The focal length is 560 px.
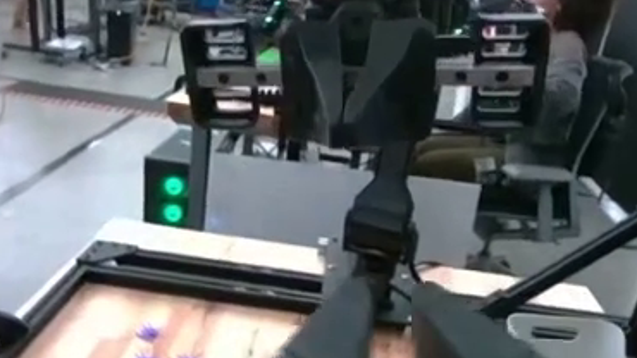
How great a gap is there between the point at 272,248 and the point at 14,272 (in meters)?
1.86

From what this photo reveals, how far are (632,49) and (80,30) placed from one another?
506.3cm

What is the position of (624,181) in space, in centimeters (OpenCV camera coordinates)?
(191.1, 1.6, 337.7)

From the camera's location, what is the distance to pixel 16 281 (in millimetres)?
2233

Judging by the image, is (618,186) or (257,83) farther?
(618,186)

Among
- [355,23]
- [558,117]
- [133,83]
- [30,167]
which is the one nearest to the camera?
[355,23]

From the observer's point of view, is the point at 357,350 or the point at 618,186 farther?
the point at 618,186

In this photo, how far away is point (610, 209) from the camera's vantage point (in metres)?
3.40

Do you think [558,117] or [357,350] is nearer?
[357,350]

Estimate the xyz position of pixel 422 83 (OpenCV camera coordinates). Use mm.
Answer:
(51, -46, 270)

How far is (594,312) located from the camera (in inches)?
29.75

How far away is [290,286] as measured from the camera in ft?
2.45

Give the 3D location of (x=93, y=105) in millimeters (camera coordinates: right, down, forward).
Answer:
(-1825, -590, 4681)

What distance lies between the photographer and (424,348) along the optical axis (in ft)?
0.29

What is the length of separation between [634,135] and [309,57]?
3.66 metres

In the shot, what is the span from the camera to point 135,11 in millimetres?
5607

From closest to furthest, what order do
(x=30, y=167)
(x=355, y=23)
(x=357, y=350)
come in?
(x=357, y=350)
(x=355, y=23)
(x=30, y=167)

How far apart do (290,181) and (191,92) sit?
4.445 ft

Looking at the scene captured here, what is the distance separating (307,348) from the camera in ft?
0.24

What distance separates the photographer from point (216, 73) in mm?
300

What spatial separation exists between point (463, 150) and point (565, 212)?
449 millimetres

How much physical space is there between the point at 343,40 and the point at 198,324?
473mm

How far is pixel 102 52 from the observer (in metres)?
5.72
